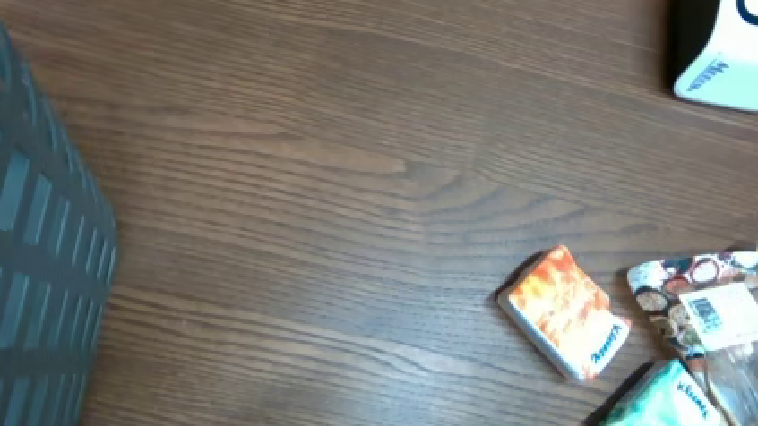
Edge to edge, the packet at pixel [556, 305] spans 7.6 centimeters.
The photo places the packet at pixel [556, 305] at a depth of 36.5 centimeters.
